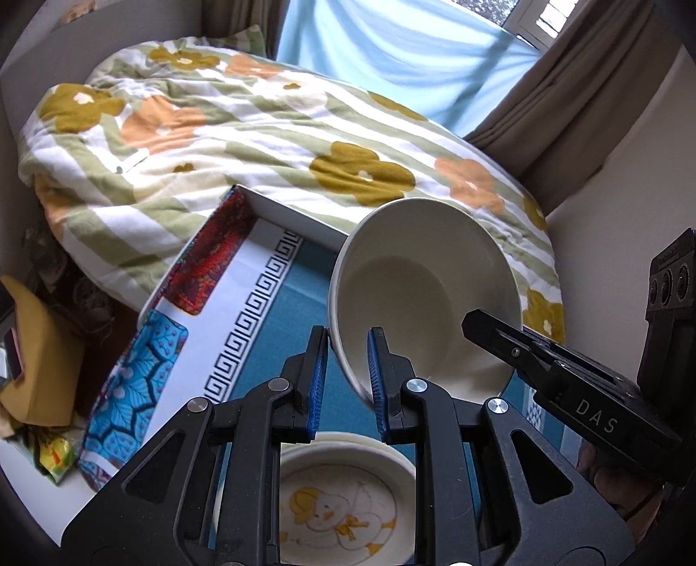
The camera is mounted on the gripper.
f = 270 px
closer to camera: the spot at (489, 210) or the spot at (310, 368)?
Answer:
That would be the spot at (310, 368).
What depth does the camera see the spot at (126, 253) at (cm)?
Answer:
39.0 cm, roughly.
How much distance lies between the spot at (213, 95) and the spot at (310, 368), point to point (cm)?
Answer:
Estimated: 89.1 cm.
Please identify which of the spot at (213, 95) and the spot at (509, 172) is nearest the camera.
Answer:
It's the spot at (213, 95).
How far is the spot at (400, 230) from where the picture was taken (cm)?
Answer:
Approximately 14.3 cm.
